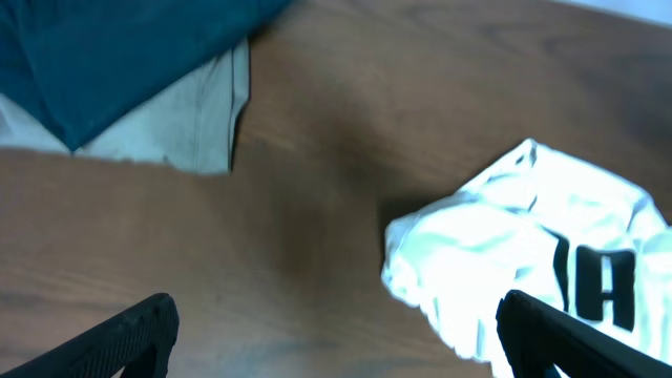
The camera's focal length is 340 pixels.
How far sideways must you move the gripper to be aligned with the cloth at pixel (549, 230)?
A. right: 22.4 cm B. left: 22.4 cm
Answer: A.
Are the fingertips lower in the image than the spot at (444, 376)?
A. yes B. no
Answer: B.
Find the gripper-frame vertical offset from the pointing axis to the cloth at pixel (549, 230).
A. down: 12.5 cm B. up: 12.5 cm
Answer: A.
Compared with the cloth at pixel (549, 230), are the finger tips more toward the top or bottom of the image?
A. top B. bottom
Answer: B.
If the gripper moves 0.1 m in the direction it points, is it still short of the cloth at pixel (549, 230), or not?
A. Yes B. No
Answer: A.
